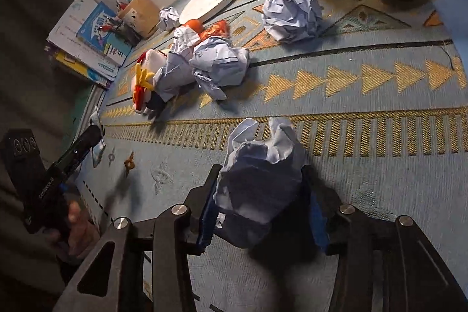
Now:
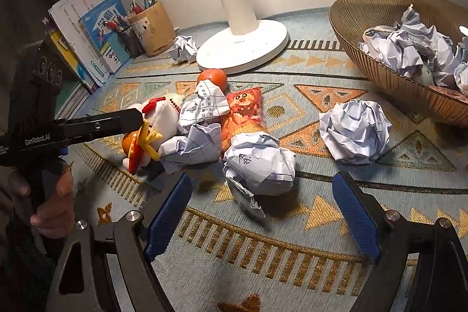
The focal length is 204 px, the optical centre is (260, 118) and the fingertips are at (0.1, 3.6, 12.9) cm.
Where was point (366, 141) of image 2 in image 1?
[295, 17]
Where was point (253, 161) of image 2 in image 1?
[204, 54]
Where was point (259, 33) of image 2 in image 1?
out of view
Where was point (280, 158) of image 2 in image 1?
[227, 48]
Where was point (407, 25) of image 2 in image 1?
out of view
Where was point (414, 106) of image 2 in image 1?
out of view
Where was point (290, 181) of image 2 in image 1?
[237, 62]
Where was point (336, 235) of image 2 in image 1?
[290, 100]
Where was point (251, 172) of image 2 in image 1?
[205, 62]
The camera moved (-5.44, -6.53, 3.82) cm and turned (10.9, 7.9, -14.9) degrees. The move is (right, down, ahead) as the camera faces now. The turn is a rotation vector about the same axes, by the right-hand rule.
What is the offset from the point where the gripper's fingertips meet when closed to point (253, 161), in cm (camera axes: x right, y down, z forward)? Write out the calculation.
Same point in image 1: (204, 54)
Lens distortion: small
Without the rotation = (204, 54) rotated by (-10.9, -7.9, 14.9) degrees = (190, 77)
Disparity in y = 77 - 161 = -84 px
Pixels from centre = 77 - 118 = -41 px
Depth = (focal length * move down - pixels from centre * move ahead) / disparity = (204 * (-6.53) - (-41) * 3.82) / (-84) = (-1332.12 - (-156.62)) / (-84) = -1175.5 / (-84) = 14.0 cm
Right of the camera = (x - centre x) * depth / focal length = (253 - 260) * 14.0 / 204 = -0.5 cm
Down from the camera = (y - centre y) * depth / focal length = (161 - 118) * 14.0 / 204 = 3.0 cm
Offset = (right, down, depth) - fingertips = (-0.5, 3.0, 14.0) - (0.1, 3.6, 12.9) = (-0.6, -0.6, 1.1) cm
Between the fingers? maybe
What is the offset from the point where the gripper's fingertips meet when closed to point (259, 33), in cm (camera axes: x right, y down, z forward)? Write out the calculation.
Same point in image 1: out of view, so can't triangulate
Estimated depth ~ 31.8 cm
Right of the camera ~ -0.2 cm
Down from the camera ~ -14.2 cm
Offset = (right, down, depth) - fingertips = (-0.2, -14.2, 31.8) - (0.1, 3.6, 12.9) = (-0.3, -17.8, 18.9) cm
Between the fingers? no
